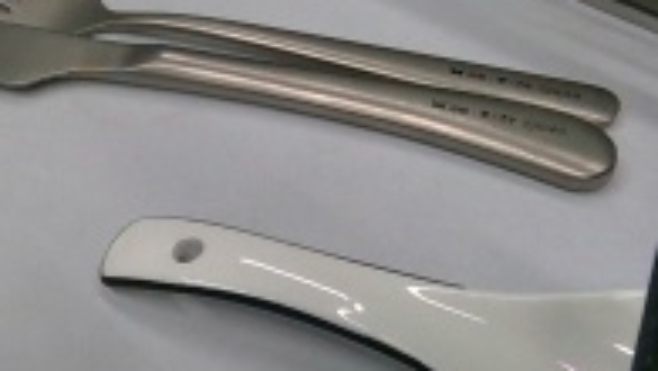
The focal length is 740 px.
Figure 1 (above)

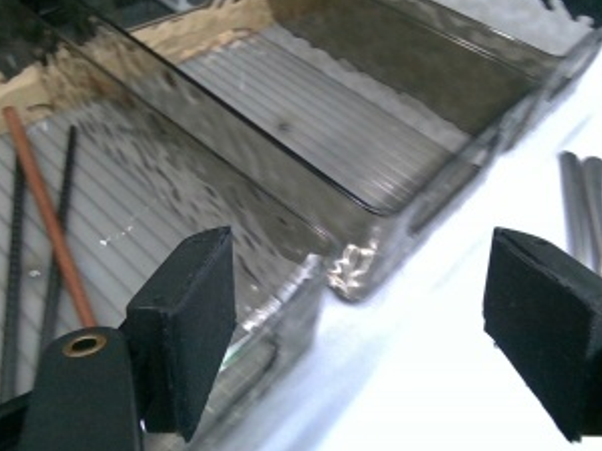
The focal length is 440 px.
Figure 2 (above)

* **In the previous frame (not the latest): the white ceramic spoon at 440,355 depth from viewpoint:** 13.2 centimeters.
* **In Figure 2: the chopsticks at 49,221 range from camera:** 23.7 centimeters.
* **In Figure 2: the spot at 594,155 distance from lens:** 32.7 centimeters.
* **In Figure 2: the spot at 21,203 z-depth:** 25.5 centimeters.
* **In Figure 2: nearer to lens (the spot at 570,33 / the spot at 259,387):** The spot at 259,387.
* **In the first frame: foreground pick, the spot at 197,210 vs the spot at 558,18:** The spot at 197,210.
